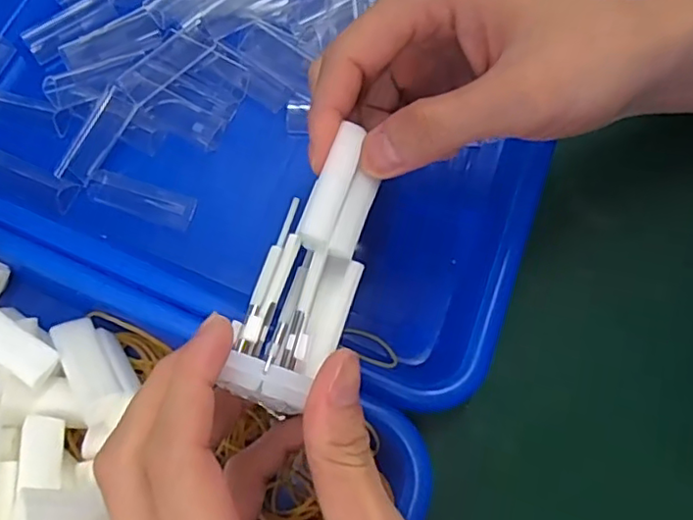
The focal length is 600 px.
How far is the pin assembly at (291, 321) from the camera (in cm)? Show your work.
Edge pixels: (330, 246), (256, 407)
Physical span: about 6.0 cm
Span in the image = sqrt((330 - 256)^2 + (407 - 246)^2) = 177 px
Depth = focal length * physical span / span in the image = 600 * 6.0 / 177 = 20.3 cm
